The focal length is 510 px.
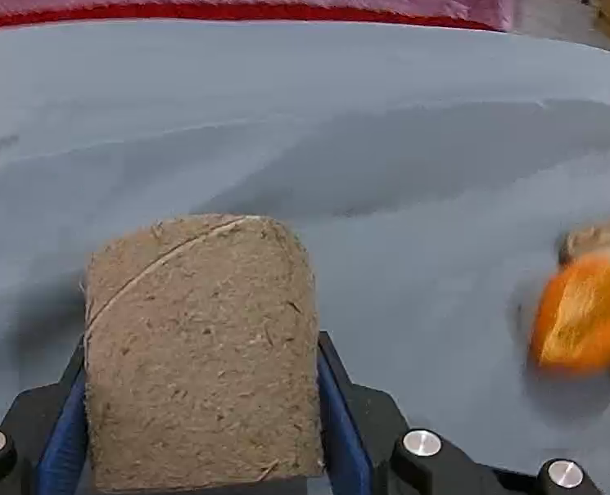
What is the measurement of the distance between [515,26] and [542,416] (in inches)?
40.86

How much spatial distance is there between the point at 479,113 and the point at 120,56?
0.17 meters

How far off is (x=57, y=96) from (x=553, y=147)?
233 mm

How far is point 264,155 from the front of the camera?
0.579ft

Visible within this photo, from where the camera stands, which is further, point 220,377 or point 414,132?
point 414,132

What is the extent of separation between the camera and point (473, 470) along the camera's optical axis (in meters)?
0.07

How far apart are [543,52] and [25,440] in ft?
1.10

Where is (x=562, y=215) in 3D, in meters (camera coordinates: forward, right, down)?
(0.199, 0.112, -0.012)

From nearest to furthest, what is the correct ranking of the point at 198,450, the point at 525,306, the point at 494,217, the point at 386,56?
the point at 198,450
the point at 525,306
the point at 494,217
the point at 386,56

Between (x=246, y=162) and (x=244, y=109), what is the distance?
3.7 cm

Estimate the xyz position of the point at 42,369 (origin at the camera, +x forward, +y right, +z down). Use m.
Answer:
(0.128, -0.074, 0.036)

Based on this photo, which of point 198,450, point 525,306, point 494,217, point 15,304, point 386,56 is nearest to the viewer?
point 198,450

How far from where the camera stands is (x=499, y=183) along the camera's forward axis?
0.20 metres

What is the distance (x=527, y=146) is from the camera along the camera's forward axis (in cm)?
21.5

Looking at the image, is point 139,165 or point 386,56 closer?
point 139,165

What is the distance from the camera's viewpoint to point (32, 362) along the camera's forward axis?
0.13m

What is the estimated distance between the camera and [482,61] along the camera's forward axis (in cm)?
26.1

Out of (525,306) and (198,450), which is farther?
(525,306)

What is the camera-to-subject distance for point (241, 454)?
8.4 cm

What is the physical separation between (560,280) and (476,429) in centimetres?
5.4

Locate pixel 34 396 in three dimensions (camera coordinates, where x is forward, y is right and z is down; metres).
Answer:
(0.081, -0.049, 0.028)

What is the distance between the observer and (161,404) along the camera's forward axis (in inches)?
3.42

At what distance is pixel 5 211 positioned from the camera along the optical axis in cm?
15.6
